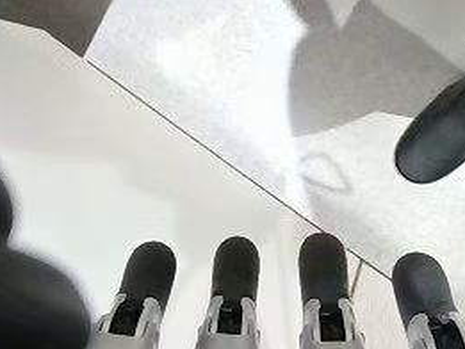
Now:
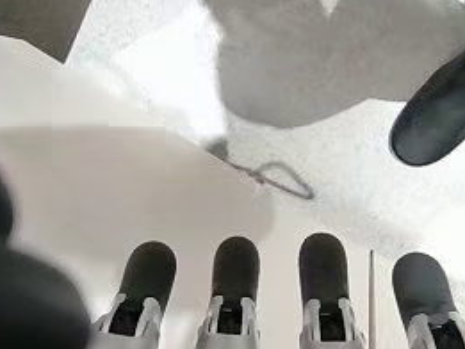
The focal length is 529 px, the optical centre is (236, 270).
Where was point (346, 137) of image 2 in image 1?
[351, 148]
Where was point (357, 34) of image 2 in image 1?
[368, 48]
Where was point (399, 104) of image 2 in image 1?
[406, 119]
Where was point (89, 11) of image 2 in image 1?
[112, 6]
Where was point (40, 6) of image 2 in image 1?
out of view
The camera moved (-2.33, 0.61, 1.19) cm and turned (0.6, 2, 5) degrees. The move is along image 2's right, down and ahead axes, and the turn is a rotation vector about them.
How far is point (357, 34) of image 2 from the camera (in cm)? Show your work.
Same point in image 1: (368, 48)
Lens distortion: small
With the camera's turn undone = (368, 48) rotated by (-0.6, -2, -5) degrees = (329, 46)
Shift in x = 329 - 357 = -28 px
Pixels from centre = 329 - 236 = 93 px
Depth = (focal length × move right - pixels from centre × move ahead) / shift = (529 × (-2.33) - 93 × 1.19) / (-28) = (-1232.57 - 110.67) / (-28) = -1343.24 / (-28) = 48.0 cm
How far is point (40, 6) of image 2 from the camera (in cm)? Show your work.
Same point in image 1: out of view, so can't triangulate
Estimated depth ≈ 53.6 cm
